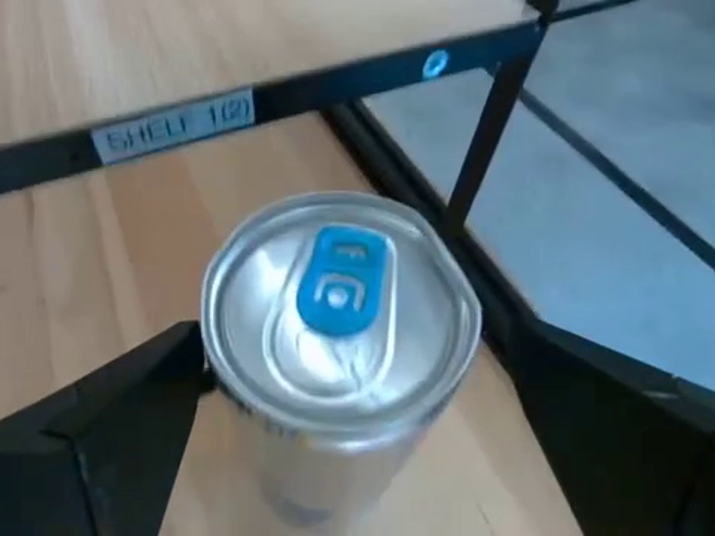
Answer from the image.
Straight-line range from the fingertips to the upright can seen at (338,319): 2 cm.
